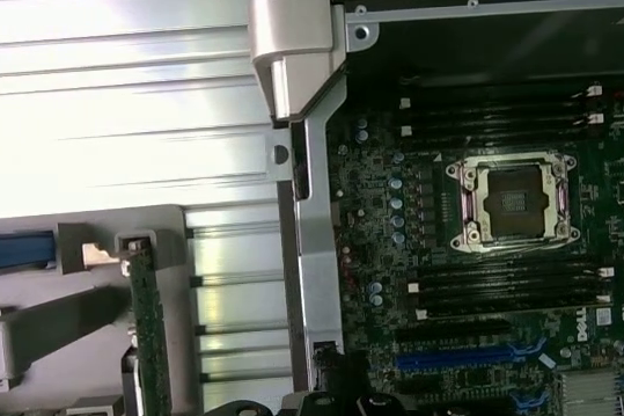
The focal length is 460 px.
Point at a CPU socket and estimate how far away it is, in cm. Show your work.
Location: (514, 194)
Opposite edges: (461, 205), (567, 198)
Size in the image = √((567 − 461)² + (205 − 198)²) = 106 px
True size ≈ 8.3 cm
Depth = focal length × true size ÷ size in the image = 460 × 8.3 ÷ 106 = 36.0 cm
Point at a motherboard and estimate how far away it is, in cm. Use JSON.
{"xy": [511, 218], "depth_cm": 35.0}
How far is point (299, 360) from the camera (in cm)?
35.7
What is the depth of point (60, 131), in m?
0.365
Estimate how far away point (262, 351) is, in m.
0.372
